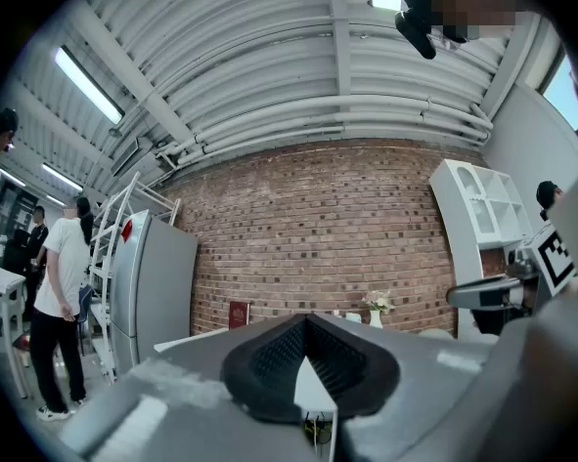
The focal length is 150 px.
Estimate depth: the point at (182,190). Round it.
approx. 1.79m
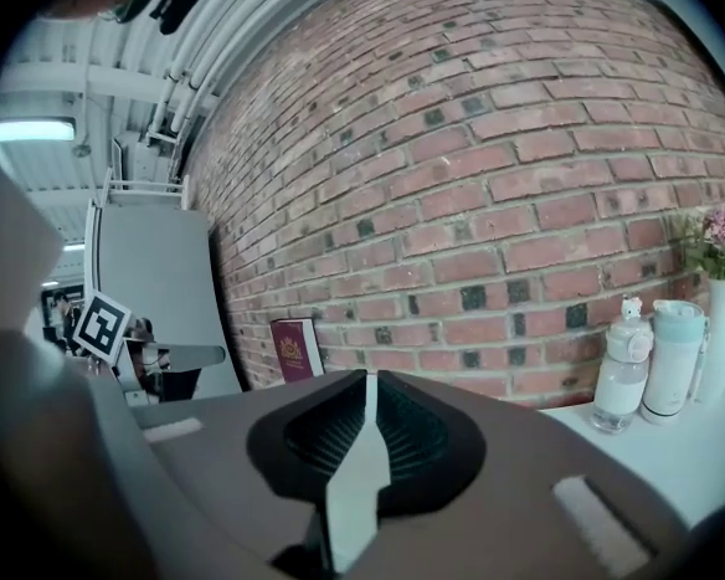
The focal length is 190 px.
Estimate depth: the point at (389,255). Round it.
approx. 0.36m
